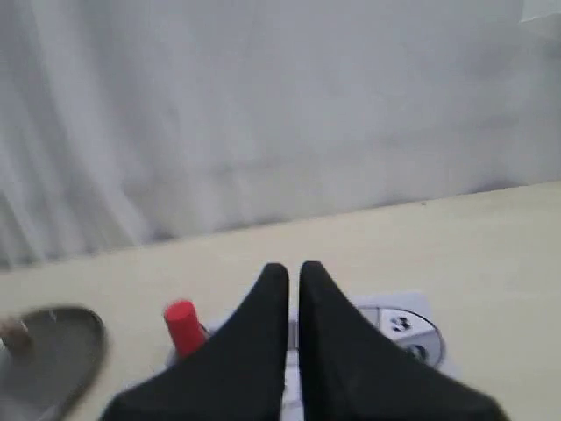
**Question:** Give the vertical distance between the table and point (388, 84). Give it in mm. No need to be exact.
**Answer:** 199 mm

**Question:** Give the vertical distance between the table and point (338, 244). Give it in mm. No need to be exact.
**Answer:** 0 mm

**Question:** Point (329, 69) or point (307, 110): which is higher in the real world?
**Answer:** Point (329, 69)

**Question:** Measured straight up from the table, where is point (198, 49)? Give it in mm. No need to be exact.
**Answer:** 306 mm

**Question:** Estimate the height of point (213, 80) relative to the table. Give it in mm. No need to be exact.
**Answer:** 258 mm

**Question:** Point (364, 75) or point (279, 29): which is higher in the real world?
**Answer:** Point (279, 29)

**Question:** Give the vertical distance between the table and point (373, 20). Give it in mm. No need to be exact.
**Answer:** 292 mm

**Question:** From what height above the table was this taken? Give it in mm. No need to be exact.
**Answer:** 310 mm

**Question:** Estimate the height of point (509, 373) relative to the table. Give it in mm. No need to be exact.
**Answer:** 0 mm

